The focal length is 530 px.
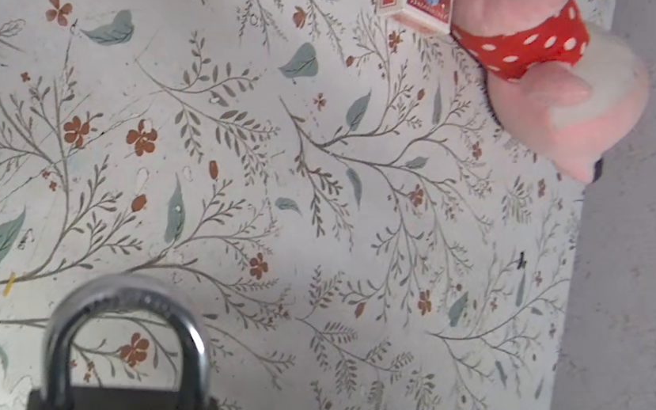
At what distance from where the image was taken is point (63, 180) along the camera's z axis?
20.9 centimetres

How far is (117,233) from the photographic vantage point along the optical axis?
235mm

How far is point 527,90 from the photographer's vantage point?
0.459m

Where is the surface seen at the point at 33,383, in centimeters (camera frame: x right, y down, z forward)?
(-12.2, 7.4, 20.7)

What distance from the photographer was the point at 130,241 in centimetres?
24.1

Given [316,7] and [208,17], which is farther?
[316,7]

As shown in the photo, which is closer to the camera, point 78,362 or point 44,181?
point 44,181

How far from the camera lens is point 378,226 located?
1.322ft

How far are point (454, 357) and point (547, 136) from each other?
0.173 meters

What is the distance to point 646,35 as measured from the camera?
2.461ft

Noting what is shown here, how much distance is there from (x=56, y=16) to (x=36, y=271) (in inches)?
4.09

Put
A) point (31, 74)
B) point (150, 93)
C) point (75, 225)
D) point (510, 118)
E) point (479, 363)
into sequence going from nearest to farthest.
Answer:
point (31, 74) → point (75, 225) → point (150, 93) → point (510, 118) → point (479, 363)

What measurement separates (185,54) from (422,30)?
0.204m

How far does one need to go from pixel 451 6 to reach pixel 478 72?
9.1cm

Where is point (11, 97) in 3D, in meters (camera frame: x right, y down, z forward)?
(-0.124, -0.040, 0.186)

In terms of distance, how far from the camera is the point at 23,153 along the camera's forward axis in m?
0.193

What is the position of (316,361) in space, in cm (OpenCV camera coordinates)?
(-1.2, 9.1, 36.1)

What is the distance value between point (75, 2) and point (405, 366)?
340 millimetres

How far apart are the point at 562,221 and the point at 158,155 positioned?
19.55 inches

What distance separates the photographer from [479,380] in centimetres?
53.4

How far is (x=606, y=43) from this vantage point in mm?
472

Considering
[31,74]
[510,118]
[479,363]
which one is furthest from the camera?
[479,363]

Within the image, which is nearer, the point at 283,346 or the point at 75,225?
the point at 75,225
